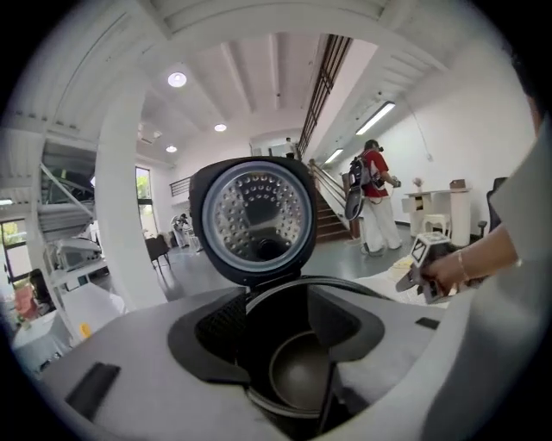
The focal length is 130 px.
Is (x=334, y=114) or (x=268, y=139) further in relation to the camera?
(x=268, y=139)

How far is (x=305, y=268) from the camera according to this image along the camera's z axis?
1.733 meters

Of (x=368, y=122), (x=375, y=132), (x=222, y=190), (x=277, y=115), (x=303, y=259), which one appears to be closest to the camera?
(x=222, y=190)

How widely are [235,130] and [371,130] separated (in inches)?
215.11

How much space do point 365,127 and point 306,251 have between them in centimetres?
318.4

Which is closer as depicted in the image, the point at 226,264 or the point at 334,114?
the point at 226,264

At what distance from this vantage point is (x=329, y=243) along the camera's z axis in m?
2.359

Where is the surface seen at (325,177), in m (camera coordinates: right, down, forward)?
(1.316, -1.146, 3.235)

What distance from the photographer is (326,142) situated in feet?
9.750

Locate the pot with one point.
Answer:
(302, 375)

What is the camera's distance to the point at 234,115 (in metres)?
4.964

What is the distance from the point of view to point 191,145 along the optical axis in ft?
16.743

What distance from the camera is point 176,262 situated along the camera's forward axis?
9.247ft

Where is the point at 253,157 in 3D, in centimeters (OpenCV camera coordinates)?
(-4.5, -12.4, 23.5)

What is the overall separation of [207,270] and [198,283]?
473 millimetres

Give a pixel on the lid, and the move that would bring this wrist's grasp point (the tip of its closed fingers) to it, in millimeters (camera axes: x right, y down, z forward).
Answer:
[251, 215], offset (-58, -64, 150)

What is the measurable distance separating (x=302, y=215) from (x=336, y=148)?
4.272m

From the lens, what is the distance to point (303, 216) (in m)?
0.300

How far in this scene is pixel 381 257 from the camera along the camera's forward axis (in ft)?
4.759
